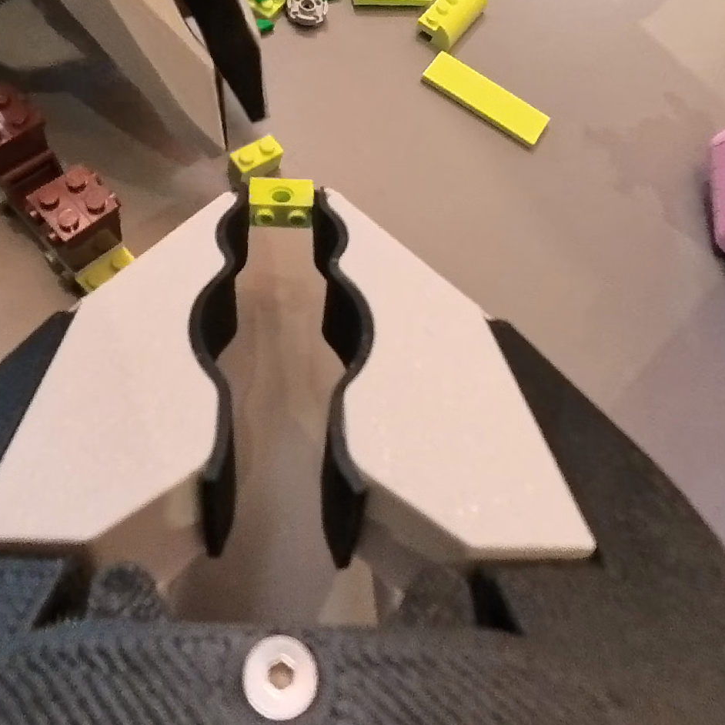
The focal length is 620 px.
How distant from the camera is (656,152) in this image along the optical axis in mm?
242

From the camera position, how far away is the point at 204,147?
16.5 centimetres

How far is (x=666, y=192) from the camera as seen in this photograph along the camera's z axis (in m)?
0.24

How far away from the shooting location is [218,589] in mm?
160

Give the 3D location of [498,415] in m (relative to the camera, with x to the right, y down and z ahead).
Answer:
(0.016, 0.006, 0.083)

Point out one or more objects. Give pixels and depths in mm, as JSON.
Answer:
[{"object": "small lime brick", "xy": [282, 202], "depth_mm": 149}, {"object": "grey table", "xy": [625, 71], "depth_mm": 252}]

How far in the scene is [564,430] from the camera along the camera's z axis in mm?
83

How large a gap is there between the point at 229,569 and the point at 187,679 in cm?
11.2

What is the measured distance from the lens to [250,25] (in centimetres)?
16.9

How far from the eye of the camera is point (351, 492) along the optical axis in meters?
0.08

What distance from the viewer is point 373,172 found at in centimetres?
20.6

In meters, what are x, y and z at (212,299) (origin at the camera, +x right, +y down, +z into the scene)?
(-0.024, -0.010, 0.096)
